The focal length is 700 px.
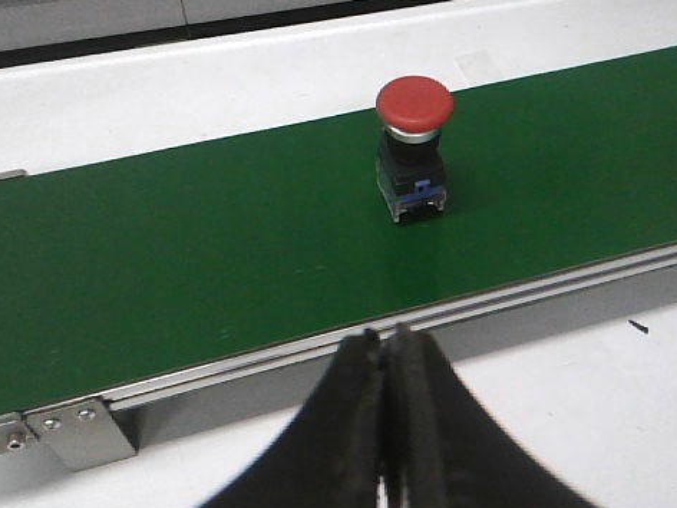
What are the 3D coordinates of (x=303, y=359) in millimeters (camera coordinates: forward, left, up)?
(357, 17, -53)

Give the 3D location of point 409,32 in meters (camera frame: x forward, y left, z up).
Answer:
(0.588, -0.060, 0.189)

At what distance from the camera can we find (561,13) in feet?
1.949

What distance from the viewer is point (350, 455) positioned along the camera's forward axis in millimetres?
81

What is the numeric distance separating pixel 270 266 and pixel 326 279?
0.031 meters

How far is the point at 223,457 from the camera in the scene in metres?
0.385

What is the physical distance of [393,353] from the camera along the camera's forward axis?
4.42 inches

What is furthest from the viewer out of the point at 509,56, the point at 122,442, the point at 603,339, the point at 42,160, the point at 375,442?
the point at 509,56

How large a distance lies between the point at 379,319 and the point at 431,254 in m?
0.047

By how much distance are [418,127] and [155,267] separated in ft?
0.516

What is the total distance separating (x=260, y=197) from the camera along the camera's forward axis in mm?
400

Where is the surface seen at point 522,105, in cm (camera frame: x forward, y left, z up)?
(43.2, -11.6, 9.3)

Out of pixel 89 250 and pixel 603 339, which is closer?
pixel 89 250

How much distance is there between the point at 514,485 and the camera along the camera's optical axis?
0.241 feet

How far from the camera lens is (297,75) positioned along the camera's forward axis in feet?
1.844

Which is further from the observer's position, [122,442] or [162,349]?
[122,442]

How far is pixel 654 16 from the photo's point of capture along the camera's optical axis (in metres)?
0.586

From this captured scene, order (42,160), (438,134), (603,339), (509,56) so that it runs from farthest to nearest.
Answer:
(509,56), (42,160), (603,339), (438,134)

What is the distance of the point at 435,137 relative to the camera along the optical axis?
0.333m

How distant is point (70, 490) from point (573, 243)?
290mm

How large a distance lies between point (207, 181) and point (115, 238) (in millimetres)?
59

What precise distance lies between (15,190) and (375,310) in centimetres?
21.9

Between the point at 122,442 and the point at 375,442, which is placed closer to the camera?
the point at 375,442
